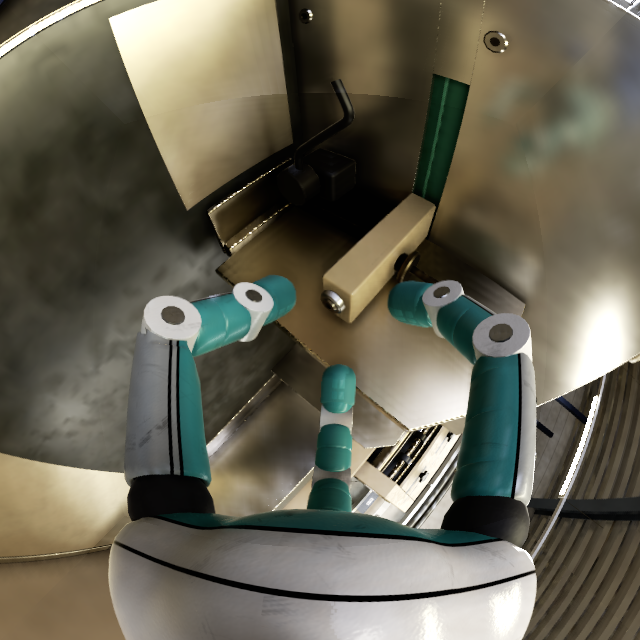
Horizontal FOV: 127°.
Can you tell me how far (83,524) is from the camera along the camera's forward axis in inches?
11.35

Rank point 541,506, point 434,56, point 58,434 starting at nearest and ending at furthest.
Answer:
point 434,56 → point 58,434 → point 541,506

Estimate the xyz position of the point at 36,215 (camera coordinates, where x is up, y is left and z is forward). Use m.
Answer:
(0.062, 0.168, 0.104)

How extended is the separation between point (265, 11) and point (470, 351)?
253 millimetres

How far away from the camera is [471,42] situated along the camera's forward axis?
0.10m

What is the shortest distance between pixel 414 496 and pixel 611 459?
4.42 meters

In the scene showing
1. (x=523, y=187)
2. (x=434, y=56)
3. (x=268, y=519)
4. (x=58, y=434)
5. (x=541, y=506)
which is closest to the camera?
(x=268, y=519)

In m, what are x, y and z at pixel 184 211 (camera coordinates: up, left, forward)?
(0.086, 0.107, 0.201)

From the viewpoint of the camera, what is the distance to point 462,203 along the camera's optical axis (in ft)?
0.64

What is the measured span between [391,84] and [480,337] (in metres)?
0.19

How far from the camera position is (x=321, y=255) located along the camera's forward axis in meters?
0.24

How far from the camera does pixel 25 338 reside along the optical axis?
13.1 centimetres

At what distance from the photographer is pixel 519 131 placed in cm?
12.1

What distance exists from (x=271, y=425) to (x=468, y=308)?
0.59 metres

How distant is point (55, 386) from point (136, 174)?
18.7cm

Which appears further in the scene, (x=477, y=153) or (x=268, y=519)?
(x=477, y=153)

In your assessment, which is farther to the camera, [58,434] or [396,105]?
[58,434]

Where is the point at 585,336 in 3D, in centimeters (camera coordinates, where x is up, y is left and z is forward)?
(-1.4, -23.1, 17.7)

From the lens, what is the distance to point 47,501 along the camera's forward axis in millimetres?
206

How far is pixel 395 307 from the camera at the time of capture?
0.382 feet

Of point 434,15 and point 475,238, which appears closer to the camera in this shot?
point 434,15

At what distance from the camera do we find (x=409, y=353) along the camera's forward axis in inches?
7.63

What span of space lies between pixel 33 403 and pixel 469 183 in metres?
0.40
